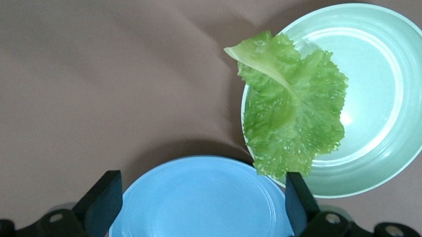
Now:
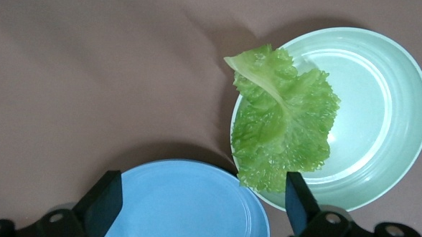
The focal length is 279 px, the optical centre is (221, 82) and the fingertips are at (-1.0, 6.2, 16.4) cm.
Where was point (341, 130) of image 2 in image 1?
[353, 108]
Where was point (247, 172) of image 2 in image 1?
[263, 160]
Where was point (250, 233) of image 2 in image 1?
[275, 222]
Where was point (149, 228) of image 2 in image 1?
[175, 227]
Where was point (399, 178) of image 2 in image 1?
[419, 150]
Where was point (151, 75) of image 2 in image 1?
[157, 77]
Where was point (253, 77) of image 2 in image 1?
[255, 64]
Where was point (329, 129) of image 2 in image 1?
[341, 108]
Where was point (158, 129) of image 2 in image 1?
[171, 129]
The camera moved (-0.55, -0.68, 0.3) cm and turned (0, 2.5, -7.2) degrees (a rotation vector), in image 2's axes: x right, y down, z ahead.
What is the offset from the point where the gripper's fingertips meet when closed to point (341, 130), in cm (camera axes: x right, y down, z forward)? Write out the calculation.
In image 1: (353, 108)
Lens distortion: small
Without the rotation = (353, 108) rotated by (0, -2.5, 7.2) degrees = (334, 123)
Disparity in x = 334 - 341 = -7 px, too small to triangulate
Estimated depth ≈ 29.0 cm
Right of the camera = (x - centre x) × depth / focal length = (341 - 221) × 29.0 / 279 = 12.5 cm
Down from the camera = (y - centre y) × depth / focal length = (130 - 82) × 29.0 / 279 = 5.0 cm
Offset = (right, down, depth) - fingertips = (12.5, 5.0, 29.0) - (-1.0, 6.2, 16.4) = (13.5, -1.2, 12.6) cm
Between the fingers? no
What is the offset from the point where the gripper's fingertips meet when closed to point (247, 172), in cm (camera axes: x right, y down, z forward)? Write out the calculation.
In image 1: (263, 160)
Lens distortion: small
Without the rotation = (263, 160) rotated by (0, -2.5, 7.2) degrees = (241, 163)
Disparity in y = 163 - 172 = -9 px, too small to triangulate
Estimated depth ≈ 24.2 cm
Right of the camera = (x - centre x) × depth / focal length = (247 - 221) × 24.2 / 279 = 2.3 cm
Down from the camera = (y - centre y) × depth / focal length = (172 - 82) × 24.2 / 279 = 7.8 cm
Offset = (right, down, depth) - fingertips = (2.3, 7.8, 24.2) - (-1.0, 6.2, 16.4) = (3.3, 1.6, 7.8) cm
Between the fingers? no
